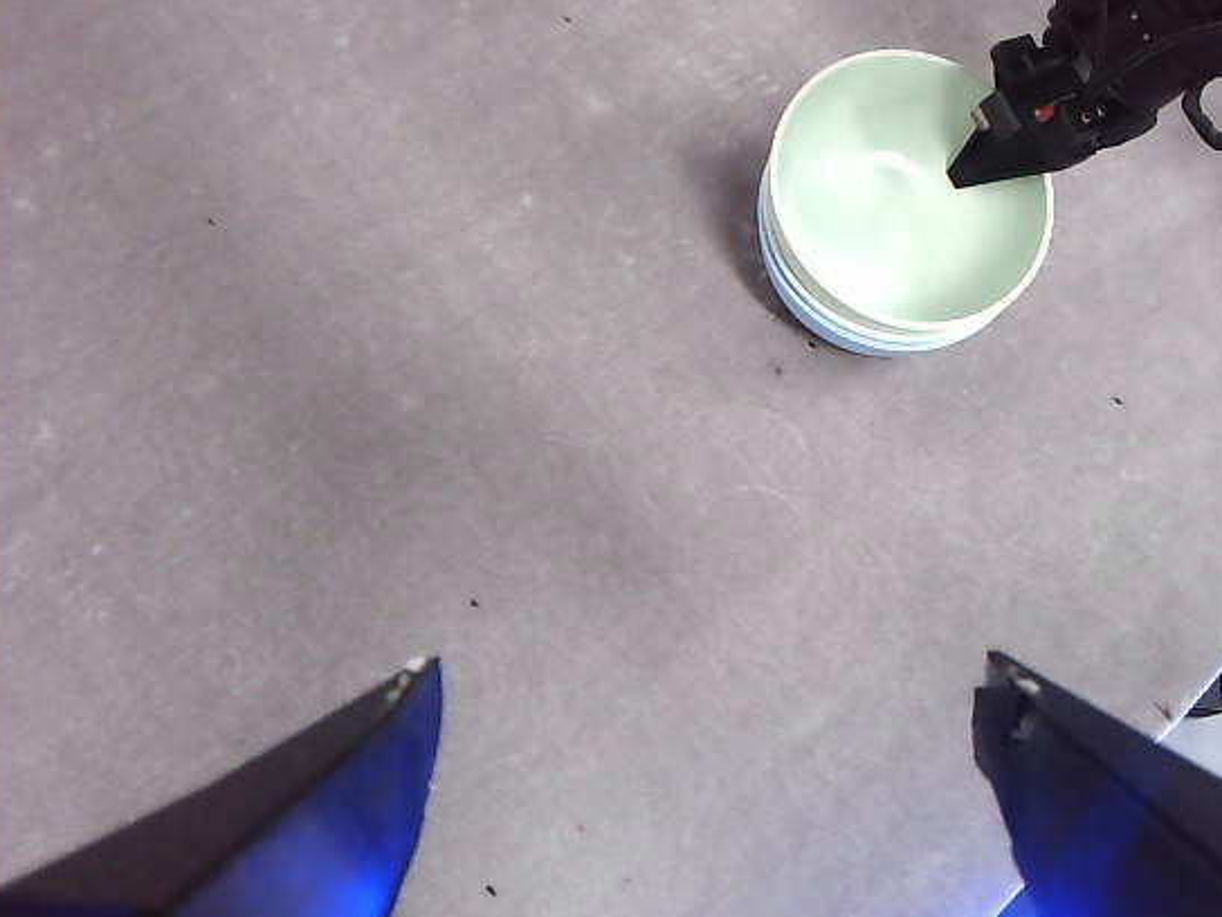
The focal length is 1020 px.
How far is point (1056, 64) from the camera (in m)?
0.445
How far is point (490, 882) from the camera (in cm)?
7.9
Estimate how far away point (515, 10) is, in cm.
59.0
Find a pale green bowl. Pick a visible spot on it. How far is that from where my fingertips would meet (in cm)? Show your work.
Where the fingertips would meet: pixel (710, 690), depth ~ 13.3 cm
Pale green bowl: pixel (906, 252), depth ~ 53.4 cm
Forward = object depth - fingertip depth = 53.4 - 13.3 = 40.1 cm
Right of the fingertips ~ 10.2 cm
Down from the fingertips ~ -14.8 cm
Straight-line distance = sqrt(forward**2 + right**2 + down**2) = sqrt(40.1**2 + 10.2**2 + (-14.8)**2) = 43.9 cm
